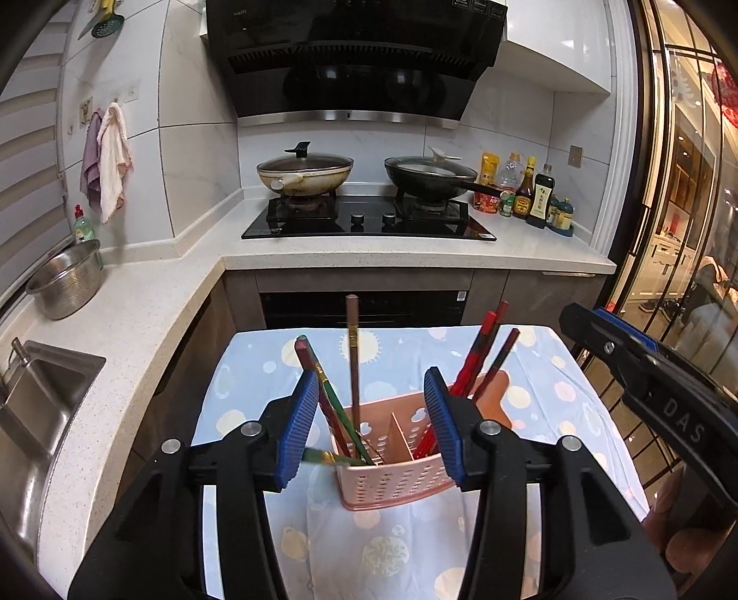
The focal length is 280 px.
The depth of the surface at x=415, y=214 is 89.9 cm.
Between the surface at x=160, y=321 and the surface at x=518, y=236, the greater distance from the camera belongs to the surface at x=518, y=236.
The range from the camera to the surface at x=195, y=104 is 57.6 cm.
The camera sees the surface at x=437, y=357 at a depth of 47.5 cm.
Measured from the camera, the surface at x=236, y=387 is 39.7 cm away.
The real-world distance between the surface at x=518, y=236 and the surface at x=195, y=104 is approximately 113.2 cm.
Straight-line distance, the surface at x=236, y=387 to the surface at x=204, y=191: 68.4 cm.
